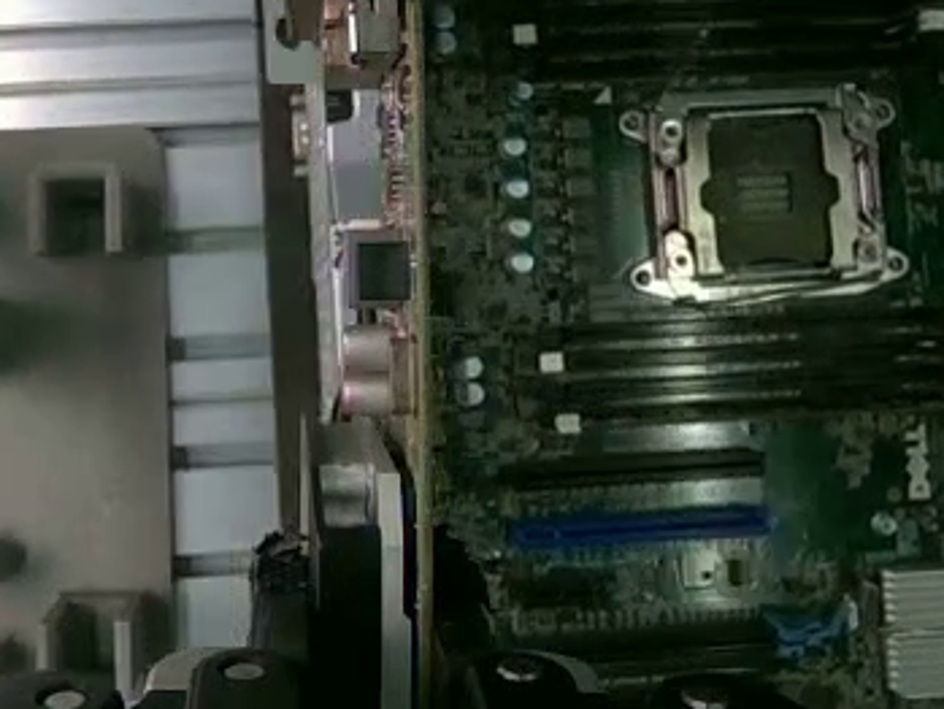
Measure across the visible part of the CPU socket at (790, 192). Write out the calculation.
Actual size ≈ 8.5 cm
Opposite edges: (650, 202), (879, 186)
Size in pixels = √((879 − 650)² + (202 − 186)²) = 230 px
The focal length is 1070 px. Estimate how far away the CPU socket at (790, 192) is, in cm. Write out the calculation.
Depth = focal length × actual size / size in pixels = 1070 × 8.5 / 230 = 39.5 cm
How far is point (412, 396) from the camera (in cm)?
14.5
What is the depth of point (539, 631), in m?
0.373
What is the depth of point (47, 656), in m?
0.346
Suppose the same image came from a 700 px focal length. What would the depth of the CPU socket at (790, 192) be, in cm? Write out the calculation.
Depth = focal length × actual size / size in pixels = 700 × 8.5 / 230 = 25.9 cm
